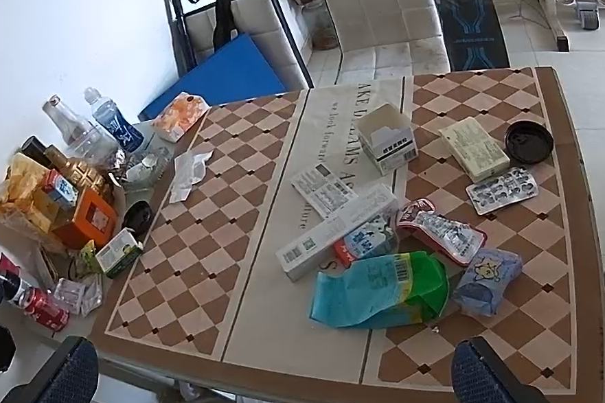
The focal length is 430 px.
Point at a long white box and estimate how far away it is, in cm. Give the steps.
Pixel: (334, 230)
Endpoints: (281, 266), (391, 191)
Size in the image = √((391 − 281)² + (266 − 191)²) = 133 px
Real size ≈ 21.5 cm
Distance = focal length × real size / size in the image = 430 × 21.5 / 133 = 69.5 cm
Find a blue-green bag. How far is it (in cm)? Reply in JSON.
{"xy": [378, 298], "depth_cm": 55.9}
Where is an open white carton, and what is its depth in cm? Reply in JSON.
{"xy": [386, 139], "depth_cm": 67.4}
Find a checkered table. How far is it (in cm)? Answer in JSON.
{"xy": [176, 295], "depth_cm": 73.6}
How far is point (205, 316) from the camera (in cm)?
68.1
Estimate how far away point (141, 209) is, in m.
0.908
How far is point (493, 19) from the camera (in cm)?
166.5
